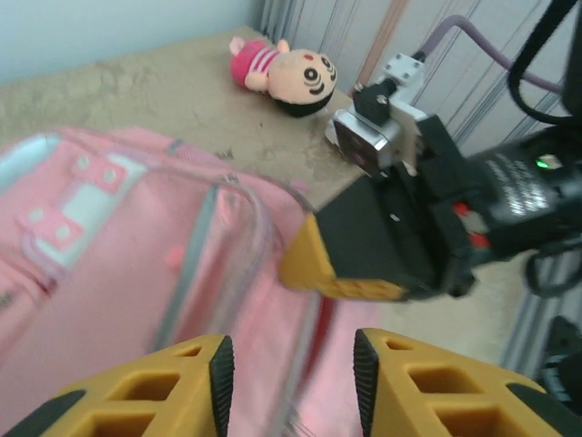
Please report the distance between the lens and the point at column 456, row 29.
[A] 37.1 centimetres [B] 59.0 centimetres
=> B
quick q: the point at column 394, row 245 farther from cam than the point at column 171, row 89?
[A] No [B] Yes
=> A
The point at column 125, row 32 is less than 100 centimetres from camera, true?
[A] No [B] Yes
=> B
